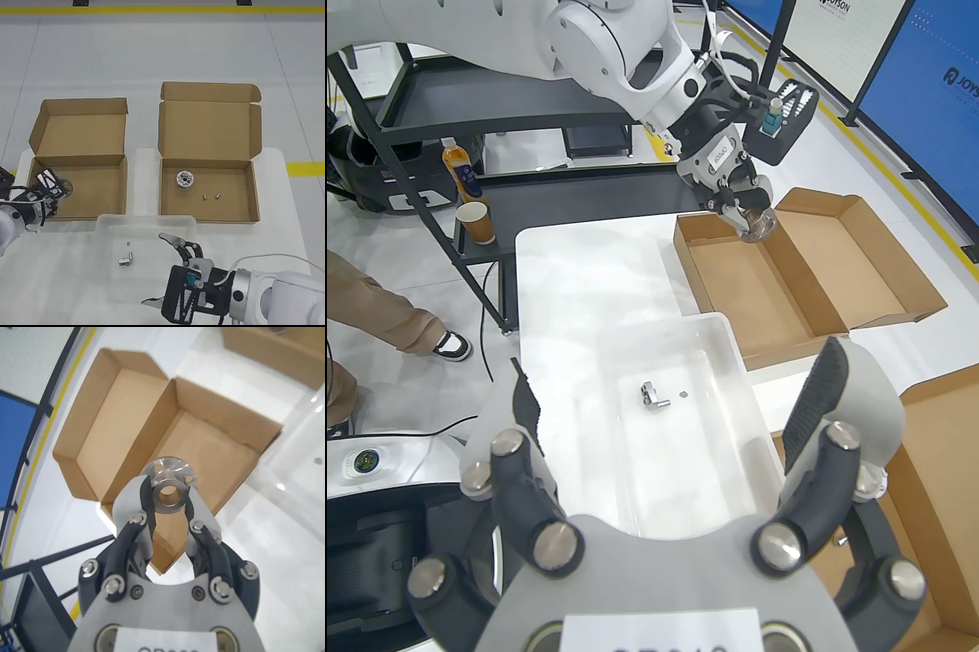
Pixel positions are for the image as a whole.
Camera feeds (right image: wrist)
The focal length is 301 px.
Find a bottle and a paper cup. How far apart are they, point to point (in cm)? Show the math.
Bottle: pixel (459, 166), depth ~ 71.8 cm
Paper cup: pixel (477, 223), depth ~ 70.8 cm
Gap across the image ~ 16.1 cm
Depth gap = 71.8 - 70.8 = 1.0 cm
Total distance = sqrt(gap across the image**2 + depth gap**2) = sqrt(16.1**2 + 1.0**2) = 16.1 cm
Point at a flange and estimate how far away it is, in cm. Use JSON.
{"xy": [758, 223], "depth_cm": 39.4}
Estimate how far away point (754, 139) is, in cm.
27.1
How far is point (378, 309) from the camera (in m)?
0.780
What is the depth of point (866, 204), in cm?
64.8
